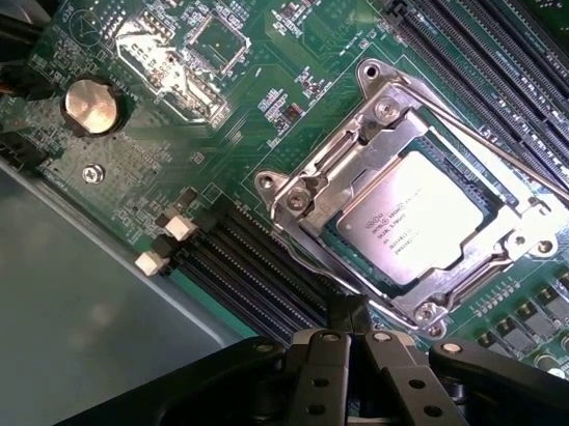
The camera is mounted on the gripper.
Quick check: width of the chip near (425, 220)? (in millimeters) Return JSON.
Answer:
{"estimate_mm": 43}
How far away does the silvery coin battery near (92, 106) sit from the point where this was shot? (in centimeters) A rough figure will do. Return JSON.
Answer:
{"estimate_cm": 15}
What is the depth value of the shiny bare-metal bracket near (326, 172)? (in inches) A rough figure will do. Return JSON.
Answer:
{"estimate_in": 6}
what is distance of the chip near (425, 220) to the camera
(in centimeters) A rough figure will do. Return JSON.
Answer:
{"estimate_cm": 15}
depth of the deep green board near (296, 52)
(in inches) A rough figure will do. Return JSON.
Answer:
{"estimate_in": 6}
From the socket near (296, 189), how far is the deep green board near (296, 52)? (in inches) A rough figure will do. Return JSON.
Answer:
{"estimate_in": 2}
